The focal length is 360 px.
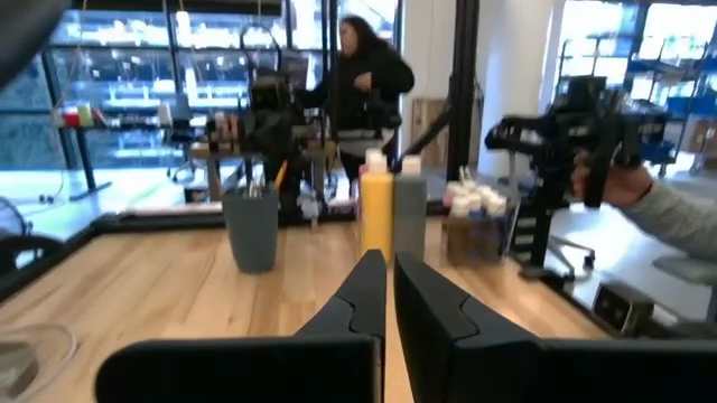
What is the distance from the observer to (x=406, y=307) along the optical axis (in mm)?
87

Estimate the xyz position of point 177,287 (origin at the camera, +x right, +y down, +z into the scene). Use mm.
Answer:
(-259, 116, 509)

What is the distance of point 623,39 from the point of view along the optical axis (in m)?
4.477

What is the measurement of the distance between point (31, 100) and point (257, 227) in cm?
528.5

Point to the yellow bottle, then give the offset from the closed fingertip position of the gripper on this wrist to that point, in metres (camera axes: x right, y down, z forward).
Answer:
(378, 211), offset (0.015, -0.010, 0.430)

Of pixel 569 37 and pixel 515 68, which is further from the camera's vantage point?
pixel 569 37

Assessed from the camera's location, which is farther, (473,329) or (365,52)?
(365,52)

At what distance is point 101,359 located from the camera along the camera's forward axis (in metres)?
0.368

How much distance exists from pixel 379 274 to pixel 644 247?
331.5 cm

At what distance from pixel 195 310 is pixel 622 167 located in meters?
0.754

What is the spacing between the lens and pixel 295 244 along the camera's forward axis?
655mm

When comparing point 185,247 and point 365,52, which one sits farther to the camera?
point 365,52

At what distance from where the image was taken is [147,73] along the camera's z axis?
4246 millimetres

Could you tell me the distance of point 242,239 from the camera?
1.719ft

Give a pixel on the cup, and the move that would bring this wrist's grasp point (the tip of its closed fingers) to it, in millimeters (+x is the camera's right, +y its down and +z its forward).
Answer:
(252,228), offset (-165, 15, 409)

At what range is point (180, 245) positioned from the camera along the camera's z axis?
650 millimetres

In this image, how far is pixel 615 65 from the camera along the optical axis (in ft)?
14.869

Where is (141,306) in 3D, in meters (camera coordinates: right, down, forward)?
(-0.282, 0.130, 0.463)

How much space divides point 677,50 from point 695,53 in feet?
0.695
